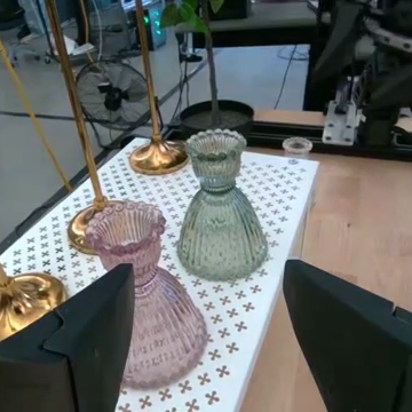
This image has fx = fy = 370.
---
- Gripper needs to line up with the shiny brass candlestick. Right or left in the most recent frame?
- Left.
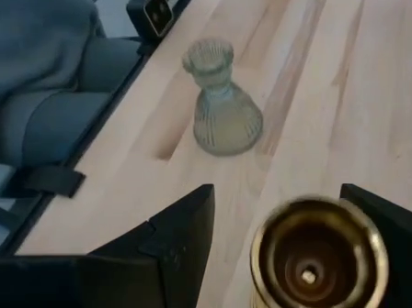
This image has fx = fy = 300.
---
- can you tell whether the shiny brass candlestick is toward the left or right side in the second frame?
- Right.
